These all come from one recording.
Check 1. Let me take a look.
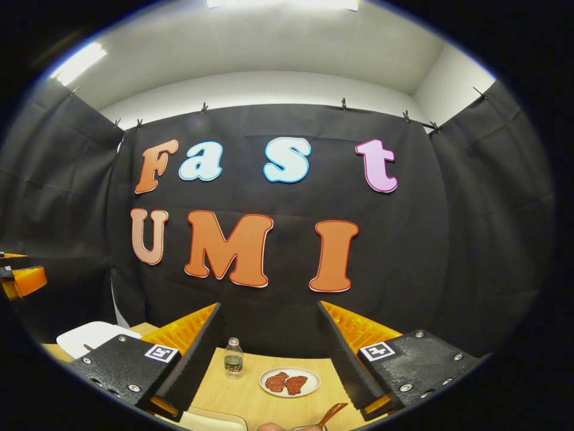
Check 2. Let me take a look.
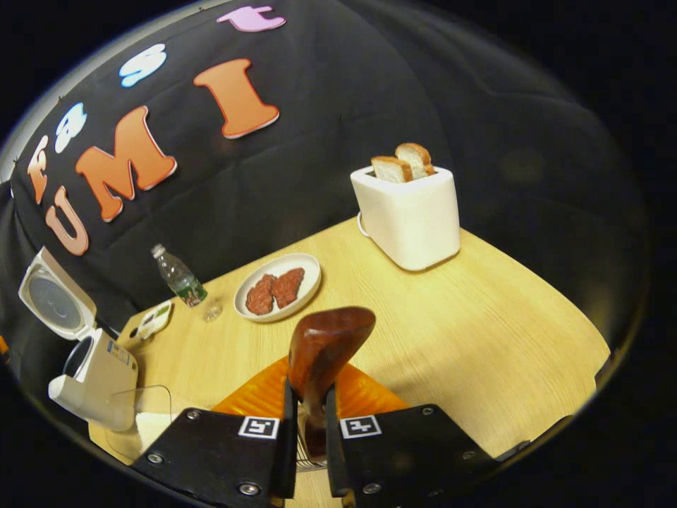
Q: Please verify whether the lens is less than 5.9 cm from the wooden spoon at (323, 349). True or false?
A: False
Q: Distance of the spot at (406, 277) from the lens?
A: Approximately 37.0 cm
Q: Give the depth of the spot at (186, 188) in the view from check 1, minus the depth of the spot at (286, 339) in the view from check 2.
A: 45.7 cm
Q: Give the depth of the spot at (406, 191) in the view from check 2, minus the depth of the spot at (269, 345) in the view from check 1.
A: -38.5 cm
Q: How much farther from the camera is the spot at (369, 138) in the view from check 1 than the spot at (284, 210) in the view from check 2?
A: 14.7 cm
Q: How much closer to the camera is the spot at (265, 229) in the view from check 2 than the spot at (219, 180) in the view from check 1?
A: 12.2 cm
